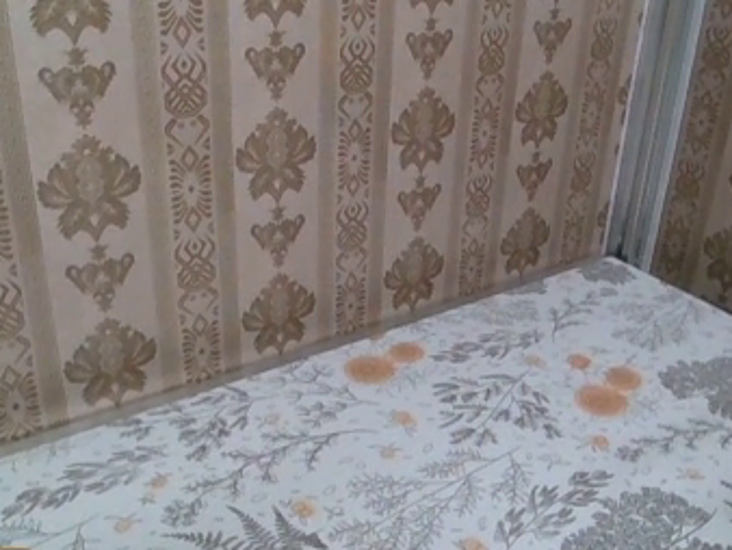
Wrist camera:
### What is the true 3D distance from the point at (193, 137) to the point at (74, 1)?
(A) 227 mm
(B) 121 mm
B

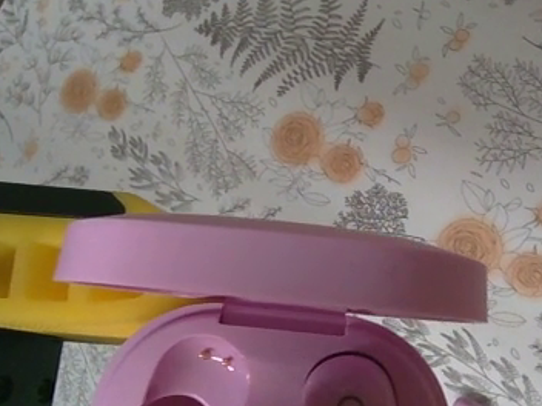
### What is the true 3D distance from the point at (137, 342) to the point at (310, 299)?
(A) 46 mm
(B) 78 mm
A

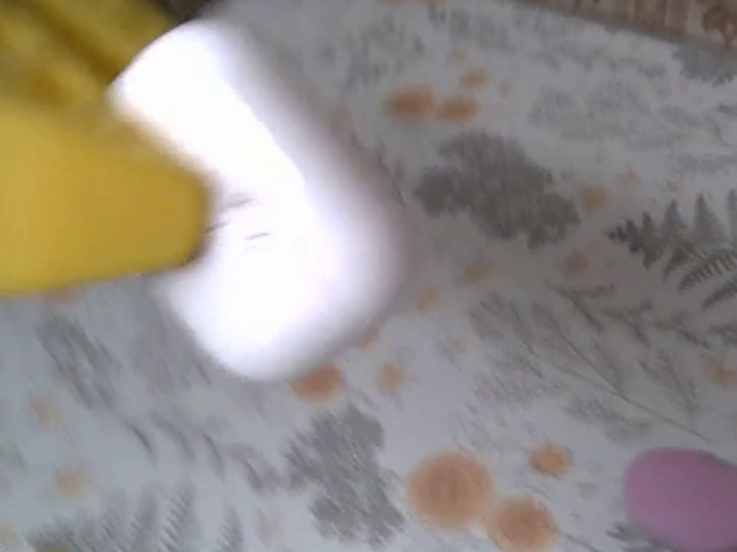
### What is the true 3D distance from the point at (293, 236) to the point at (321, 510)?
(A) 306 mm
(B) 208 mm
A

